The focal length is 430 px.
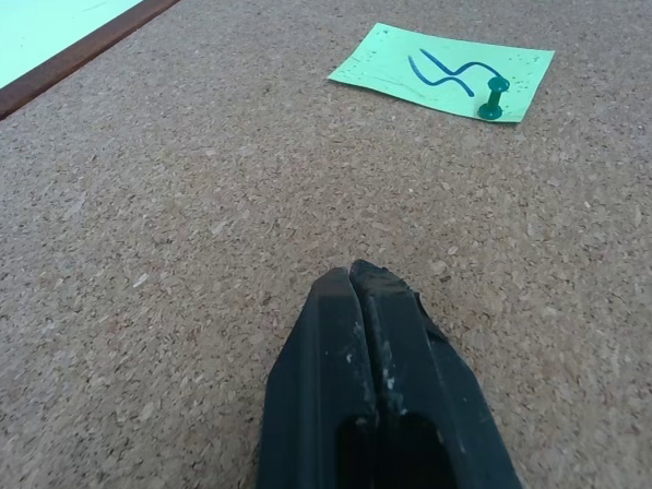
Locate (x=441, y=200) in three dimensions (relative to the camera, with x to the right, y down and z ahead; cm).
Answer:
(3.3, -1.3, 12.3)

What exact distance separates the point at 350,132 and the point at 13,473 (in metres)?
0.127

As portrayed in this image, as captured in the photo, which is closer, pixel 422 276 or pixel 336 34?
pixel 422 276

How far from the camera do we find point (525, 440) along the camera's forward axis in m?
0.081

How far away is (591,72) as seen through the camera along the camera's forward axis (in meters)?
0.160

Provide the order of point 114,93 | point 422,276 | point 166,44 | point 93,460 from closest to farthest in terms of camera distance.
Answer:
point 93,460 → point 422,276 → point 114,93 → point 166,44

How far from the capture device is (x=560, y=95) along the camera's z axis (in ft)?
0.499

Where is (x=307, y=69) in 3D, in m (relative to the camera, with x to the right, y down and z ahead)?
(-0.008, -0.073, 0.176)

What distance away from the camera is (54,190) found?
0.137 meters

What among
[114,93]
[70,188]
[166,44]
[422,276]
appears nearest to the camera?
[422,276]

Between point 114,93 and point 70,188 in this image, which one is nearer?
point 70,188

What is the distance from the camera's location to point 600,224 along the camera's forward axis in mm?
114

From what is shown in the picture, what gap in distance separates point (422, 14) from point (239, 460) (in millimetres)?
203

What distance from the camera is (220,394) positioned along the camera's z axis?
0.298 feet

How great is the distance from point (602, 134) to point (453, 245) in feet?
0.229

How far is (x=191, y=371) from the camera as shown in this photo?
0.310 feet

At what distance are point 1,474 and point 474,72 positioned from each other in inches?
7.28

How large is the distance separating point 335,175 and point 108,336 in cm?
7.7

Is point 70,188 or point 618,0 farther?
point 618,0

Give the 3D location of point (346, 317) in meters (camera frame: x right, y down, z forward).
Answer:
(0.004, 0.013, 0.074)

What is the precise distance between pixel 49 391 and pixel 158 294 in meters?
0.032

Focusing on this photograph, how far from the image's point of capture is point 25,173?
0.472 feet

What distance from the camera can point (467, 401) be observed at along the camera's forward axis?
0.063m
